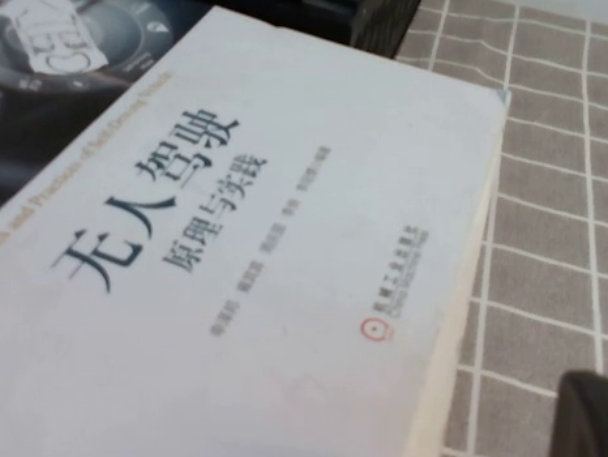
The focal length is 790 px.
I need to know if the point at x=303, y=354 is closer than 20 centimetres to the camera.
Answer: Yes.
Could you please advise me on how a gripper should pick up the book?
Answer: Please grip it gently but firmly across its thickness, holding the covers and pages together so that it doesn't fall open or bend.
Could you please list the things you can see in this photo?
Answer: I can see a pale book with Chinese writing, a brownish-grey cloth with white grid lines, a dark area with round dial-like markings at the upper left, and a dark object at the lower right edge.
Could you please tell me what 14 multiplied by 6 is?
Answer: 14 multiplied by 6 is 84.
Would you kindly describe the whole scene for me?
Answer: A pale paperback-style book with dark Chinese characters and a small red round logo lies at an angle across much of the view. Around it is a brownish-grey fabric with a white grid pattern, and a dark area with dial-like markings appears at the upper left. The image is somewhat blurry, and part of a dark object shows at the lower right edge.
